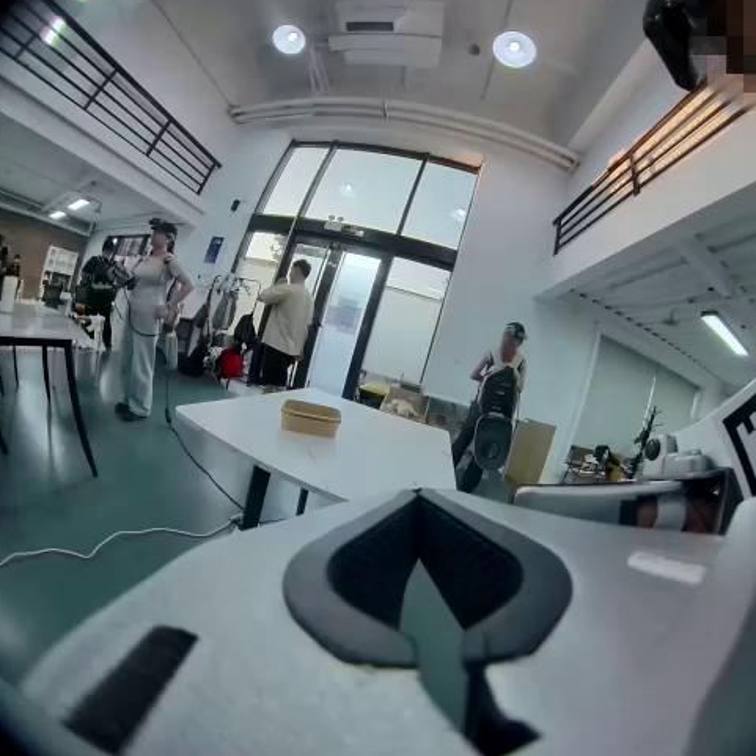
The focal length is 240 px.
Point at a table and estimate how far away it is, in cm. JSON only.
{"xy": [373, 462], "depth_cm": 54.2}
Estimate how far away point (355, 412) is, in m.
0.919
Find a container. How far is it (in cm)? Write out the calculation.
Pixel: (311, 418)
Edges: (282, 413), (338, 424)
Span in the image = √((338 − 282)² + (424 − 413)²) = 57 px
Real span ≈ 14.5 cm
Depth = focal length × real span / span in the image = 240 × 14.5 / 57 = 61.1 cm
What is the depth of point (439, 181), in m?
3.117
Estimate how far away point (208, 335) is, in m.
2.864
